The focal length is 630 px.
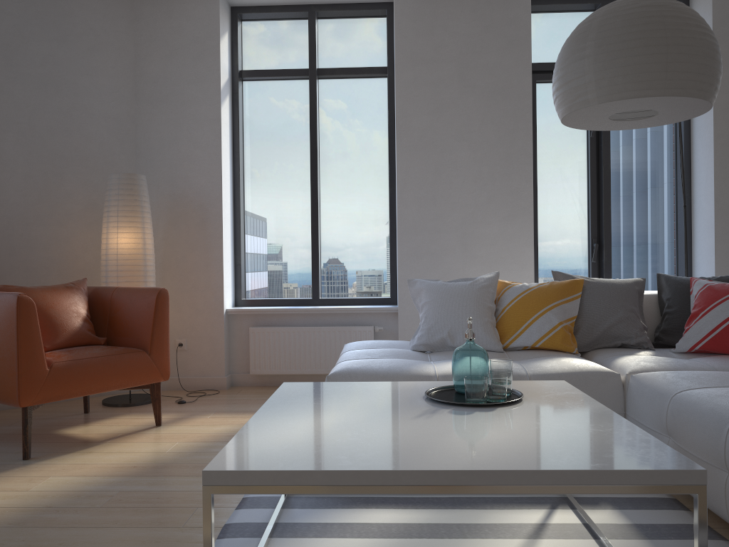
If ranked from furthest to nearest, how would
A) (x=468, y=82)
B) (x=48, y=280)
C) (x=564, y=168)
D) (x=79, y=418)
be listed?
1. (x=564, y=168)
2. (x=468, y=82)
3. (x=48, y=280)
4. (x=79, y=418)

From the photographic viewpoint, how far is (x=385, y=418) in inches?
72.9

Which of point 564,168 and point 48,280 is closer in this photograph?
point 48,280

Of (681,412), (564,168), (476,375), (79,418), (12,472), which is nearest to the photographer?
(476,375)

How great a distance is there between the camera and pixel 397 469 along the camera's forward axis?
138cm

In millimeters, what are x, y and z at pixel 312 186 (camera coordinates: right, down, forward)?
(-411, -689, 5030)

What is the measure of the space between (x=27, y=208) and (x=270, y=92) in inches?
80.6

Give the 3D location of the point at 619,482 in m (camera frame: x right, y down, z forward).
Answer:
(0.55, 0.45, 1.35)

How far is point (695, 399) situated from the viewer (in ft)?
7.36

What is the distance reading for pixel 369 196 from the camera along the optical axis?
5138mm

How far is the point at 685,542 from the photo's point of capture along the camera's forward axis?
1.98m

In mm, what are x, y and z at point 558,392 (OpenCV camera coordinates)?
(679, 415, 2209)

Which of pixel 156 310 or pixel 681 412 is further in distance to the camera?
pixel 156 310

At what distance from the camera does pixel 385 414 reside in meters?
1.90

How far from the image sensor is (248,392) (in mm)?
4617

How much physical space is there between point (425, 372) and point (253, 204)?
277 centimetres

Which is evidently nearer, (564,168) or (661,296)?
(661,296)

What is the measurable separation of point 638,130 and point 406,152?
76.2 inches

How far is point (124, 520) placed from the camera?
225cm

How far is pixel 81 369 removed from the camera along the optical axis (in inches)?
126

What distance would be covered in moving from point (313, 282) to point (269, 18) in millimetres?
2183

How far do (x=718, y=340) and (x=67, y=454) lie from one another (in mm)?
3259

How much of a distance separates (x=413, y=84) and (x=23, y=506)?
361cm
